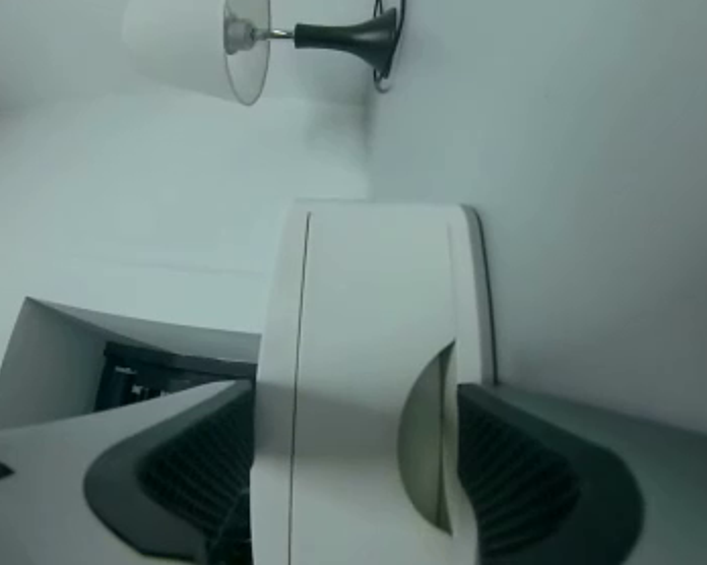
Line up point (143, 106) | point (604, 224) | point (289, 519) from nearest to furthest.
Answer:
point (604, 224) < point (289, 519) < point (143, 106)

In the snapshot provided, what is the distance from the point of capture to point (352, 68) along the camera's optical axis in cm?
60.8

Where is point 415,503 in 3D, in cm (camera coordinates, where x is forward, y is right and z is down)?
(10.1, 2.2, 8.1)

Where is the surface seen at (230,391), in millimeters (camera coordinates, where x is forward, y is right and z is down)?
(87, -36, 33)

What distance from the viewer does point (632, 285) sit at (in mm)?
55

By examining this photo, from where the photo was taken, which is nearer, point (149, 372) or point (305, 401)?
point (305, 401)

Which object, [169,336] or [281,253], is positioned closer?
[281,253]

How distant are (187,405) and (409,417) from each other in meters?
0.07

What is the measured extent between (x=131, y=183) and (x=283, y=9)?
48.6cm

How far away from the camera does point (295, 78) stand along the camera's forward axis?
639mm

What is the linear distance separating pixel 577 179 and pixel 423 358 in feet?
0.25

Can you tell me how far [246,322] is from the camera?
42.8 cm

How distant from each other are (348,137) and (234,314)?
45.3 cm

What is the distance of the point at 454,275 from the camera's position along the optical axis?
11.9cm

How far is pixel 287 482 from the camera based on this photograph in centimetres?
9.8

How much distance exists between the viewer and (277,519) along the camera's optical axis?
0.10 meters

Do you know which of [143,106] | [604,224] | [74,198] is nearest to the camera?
[604,224]

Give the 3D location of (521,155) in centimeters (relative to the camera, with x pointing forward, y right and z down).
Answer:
(9.7, 6.2, -4.5)

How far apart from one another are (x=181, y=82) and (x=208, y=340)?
0.41 metres

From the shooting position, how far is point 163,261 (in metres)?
0.46

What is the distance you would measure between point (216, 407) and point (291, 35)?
17.77 inches

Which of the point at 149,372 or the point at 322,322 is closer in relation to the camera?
the point at 322,322

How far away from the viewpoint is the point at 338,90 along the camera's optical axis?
2.184ft
